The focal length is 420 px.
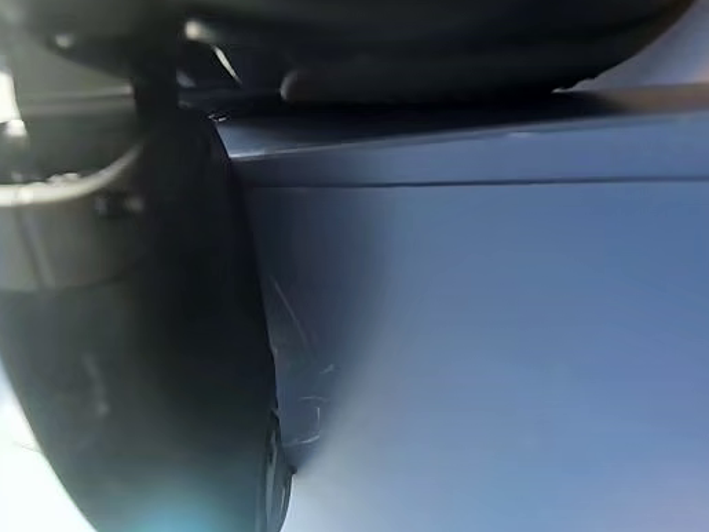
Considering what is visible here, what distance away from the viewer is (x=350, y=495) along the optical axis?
106 mm

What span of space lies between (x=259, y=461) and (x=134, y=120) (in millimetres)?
59

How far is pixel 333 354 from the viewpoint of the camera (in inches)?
3.28

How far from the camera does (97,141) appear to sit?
0.049 meters

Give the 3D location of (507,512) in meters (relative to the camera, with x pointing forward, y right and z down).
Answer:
(0.099, 0.036, 0.057)

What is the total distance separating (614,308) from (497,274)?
2.0 centimetres

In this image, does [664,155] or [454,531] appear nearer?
[664,155]

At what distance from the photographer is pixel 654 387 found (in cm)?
7.6

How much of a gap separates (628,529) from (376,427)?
0.064 m

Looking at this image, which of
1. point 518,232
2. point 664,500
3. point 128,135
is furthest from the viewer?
point 664,500

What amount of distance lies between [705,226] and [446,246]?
0.039 metres

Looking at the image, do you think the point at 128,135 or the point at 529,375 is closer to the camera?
the point at 128,135

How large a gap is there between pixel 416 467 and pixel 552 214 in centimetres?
6.3

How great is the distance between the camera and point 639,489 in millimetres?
90

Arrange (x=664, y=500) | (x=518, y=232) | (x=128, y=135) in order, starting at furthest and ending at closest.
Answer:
(x=664, y=500) → (x=518, y=232) → (x=128, y=135)

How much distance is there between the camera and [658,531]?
9.6cm

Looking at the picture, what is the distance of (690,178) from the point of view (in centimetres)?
6.2

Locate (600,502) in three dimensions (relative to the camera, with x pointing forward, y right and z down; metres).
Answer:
(0.094, 0.055, 0.052)

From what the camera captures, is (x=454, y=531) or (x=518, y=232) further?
(x=454, y=531)

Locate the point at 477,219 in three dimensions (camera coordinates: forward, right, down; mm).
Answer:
(67, 20, -7)

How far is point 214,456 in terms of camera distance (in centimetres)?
6.7

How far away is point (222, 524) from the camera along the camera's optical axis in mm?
80
